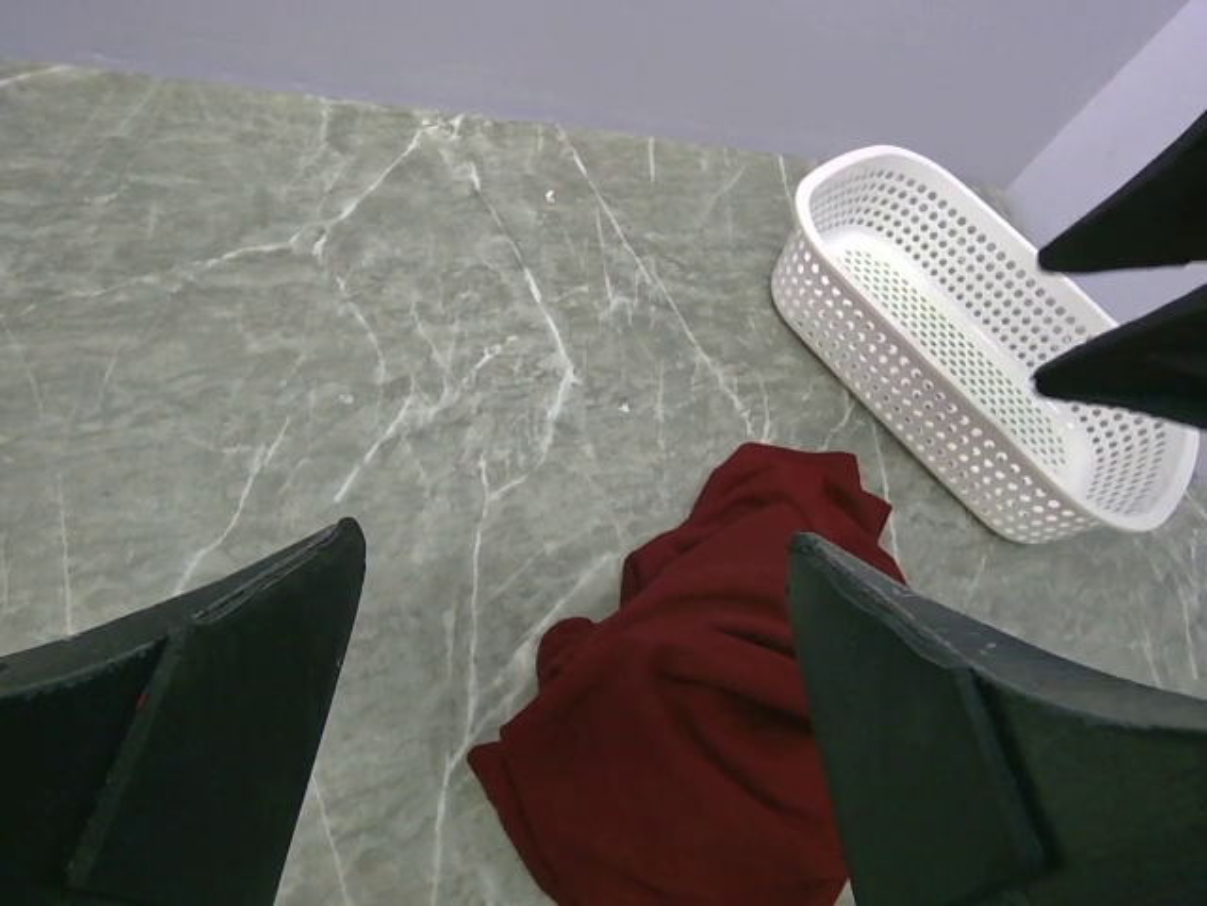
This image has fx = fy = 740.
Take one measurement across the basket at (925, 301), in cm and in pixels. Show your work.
Real size ~ 34.5 cm
Edge pixels: (805, 179), (1153, 527)
Apparent size = sqrt((1153 - 805)**2 + (527 - 179)**2) = 492 px
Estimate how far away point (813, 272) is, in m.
0.54
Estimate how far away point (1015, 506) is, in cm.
52.3
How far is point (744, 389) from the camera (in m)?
0.55
